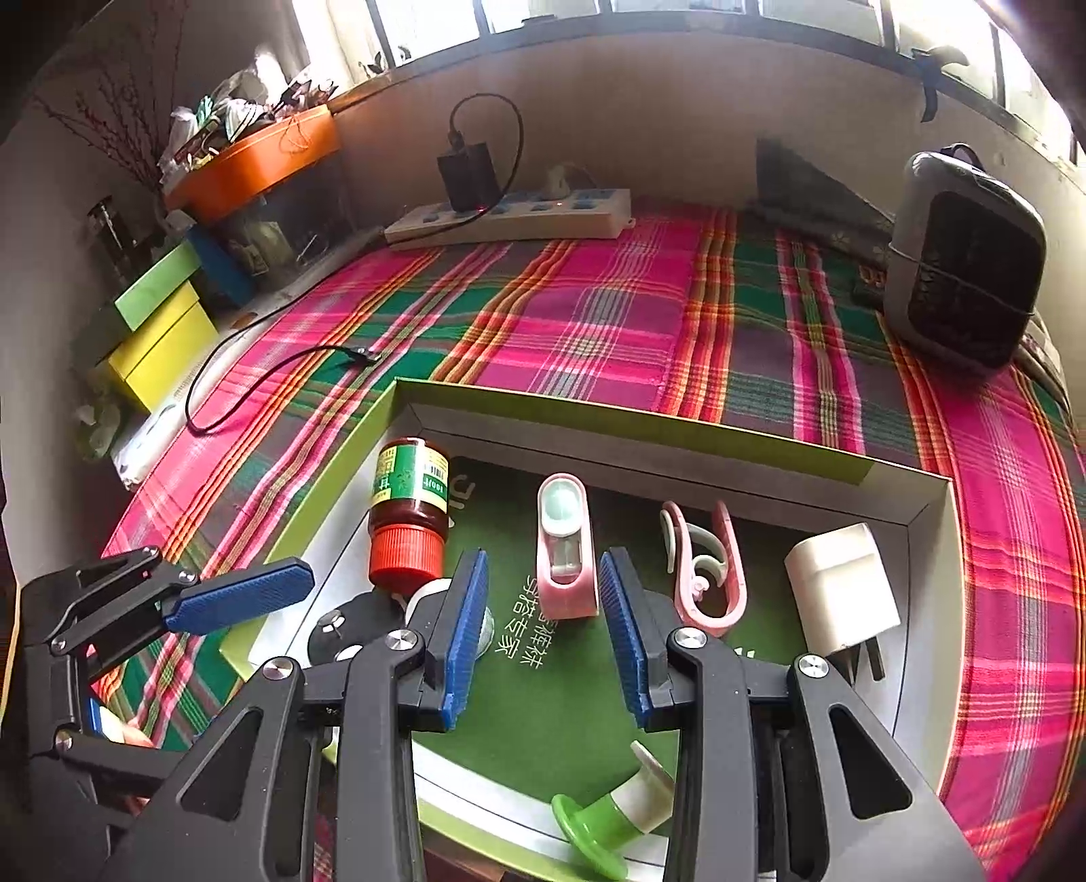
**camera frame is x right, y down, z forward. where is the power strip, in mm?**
(39, -205, 309)

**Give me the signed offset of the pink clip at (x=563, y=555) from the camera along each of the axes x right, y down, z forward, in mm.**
(7, 32, 131)

